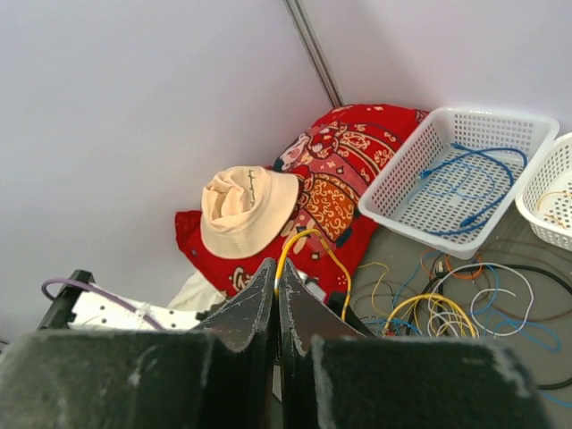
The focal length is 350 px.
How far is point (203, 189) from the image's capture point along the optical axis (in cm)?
82.6

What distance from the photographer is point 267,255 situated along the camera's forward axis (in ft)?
2.43

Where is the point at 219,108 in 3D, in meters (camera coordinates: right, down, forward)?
(-0.163, -0.268, 0.861)

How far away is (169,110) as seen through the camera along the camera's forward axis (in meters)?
0.79

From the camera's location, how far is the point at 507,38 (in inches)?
24.53

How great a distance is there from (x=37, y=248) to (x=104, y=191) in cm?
17.2

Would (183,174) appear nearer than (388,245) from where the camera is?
No

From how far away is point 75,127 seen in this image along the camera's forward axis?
684 mm

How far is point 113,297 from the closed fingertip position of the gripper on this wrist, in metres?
0.46

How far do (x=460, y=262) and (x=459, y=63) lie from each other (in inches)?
16.17

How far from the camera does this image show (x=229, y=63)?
837 millimetres

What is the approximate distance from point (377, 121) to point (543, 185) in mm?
361

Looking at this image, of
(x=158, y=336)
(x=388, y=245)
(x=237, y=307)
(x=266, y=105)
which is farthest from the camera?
(x=266, y=105)

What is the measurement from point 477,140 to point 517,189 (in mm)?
233

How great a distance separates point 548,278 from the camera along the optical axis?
59.7 centimetres

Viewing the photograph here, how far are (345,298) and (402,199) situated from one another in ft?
1.32

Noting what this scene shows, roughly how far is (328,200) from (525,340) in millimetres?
432

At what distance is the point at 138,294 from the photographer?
88.9 centimetres

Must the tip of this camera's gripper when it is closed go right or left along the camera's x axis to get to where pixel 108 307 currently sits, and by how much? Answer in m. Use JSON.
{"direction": "left", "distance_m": 0.254}

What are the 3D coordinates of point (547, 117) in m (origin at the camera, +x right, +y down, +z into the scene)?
(0.512, -0.196, 0.678)

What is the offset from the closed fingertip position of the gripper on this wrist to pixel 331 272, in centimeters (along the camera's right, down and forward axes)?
(10.0, 9.6, 59.5)

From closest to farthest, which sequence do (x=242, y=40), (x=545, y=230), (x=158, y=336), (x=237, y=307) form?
(x=158, y=336)
(x=237, y=307)
(x=545, y=230)
(x=242, y=40)

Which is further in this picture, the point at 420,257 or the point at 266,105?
the point at 266,105

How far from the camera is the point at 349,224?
30.07 inches

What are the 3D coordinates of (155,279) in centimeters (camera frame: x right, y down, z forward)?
(-33.6, 16.0, 90.5)

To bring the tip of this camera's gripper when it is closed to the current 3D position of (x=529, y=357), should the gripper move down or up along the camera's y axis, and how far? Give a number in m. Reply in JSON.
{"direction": "down", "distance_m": 0.199}
